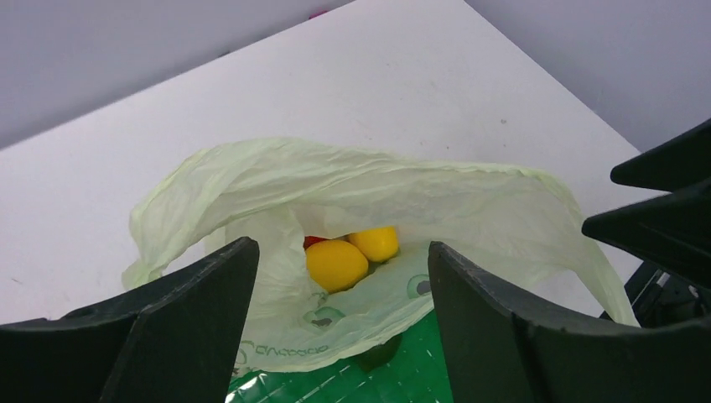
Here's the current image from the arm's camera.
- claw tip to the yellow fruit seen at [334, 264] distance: 11.6 inches
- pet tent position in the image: can't see any pet tent
